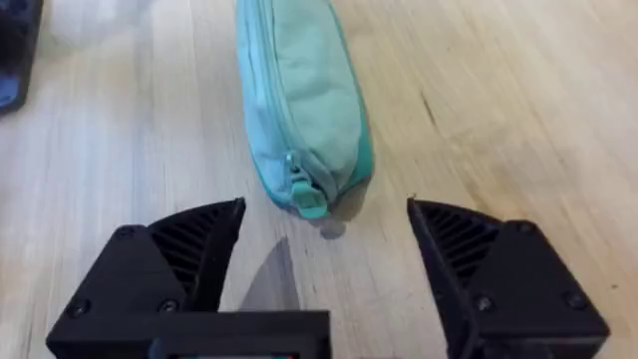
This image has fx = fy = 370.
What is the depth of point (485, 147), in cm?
25.4
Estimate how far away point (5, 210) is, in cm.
33.0
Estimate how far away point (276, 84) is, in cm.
20.2
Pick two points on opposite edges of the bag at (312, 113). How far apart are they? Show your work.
Actual span ≈ 8.1 cm
Edge pixels: (246, 127), (363, 103)
Apparent span = sqrt((363 - 246)^2 + (127 - 103)^2) = 119 px
